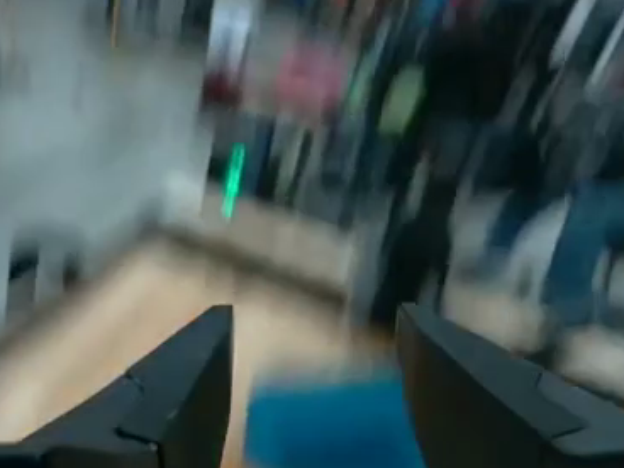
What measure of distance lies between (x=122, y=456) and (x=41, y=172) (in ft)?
9.806

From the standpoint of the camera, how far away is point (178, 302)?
676mm

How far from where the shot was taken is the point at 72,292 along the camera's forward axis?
24.70 inches

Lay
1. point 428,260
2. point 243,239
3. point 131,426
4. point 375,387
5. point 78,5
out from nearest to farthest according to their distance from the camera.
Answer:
point 131,426
point 375,387
point 428,260
point 243,239
point 78,5

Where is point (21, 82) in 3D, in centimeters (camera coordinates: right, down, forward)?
(-204.1, -106.5, 369.1)

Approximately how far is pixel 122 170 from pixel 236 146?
0.947m

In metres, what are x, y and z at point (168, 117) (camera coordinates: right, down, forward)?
(-1.016, -0.820, 3.815)

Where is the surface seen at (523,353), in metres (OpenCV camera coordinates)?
(0.267, 0.152, 0.719)

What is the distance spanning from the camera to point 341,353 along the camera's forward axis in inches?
26.70

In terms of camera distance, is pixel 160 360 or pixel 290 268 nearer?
pixel 160 360

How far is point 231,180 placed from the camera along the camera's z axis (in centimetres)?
234.0

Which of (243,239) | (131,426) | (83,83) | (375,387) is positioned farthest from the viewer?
(83,83)

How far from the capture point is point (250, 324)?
26.71 inches

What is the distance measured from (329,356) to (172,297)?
20.9 cm

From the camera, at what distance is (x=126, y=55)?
15.379 feet

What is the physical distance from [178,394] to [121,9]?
5.121 m

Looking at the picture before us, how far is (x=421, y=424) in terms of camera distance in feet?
0.311

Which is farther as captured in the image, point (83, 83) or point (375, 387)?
point (83, 83)

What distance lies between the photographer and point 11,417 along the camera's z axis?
1.520ft

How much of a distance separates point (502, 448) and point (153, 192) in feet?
9.455

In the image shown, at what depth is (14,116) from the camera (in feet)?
10.484

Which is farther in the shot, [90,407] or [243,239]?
[243,239]

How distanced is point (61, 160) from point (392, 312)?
8.540 feet
